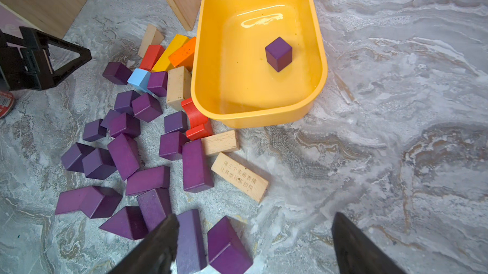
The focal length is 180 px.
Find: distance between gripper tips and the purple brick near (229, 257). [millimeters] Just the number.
130
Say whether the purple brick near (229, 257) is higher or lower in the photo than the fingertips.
lower
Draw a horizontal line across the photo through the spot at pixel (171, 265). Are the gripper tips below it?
no
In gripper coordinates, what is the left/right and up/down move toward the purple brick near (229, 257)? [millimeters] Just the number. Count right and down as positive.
(-25, 118)
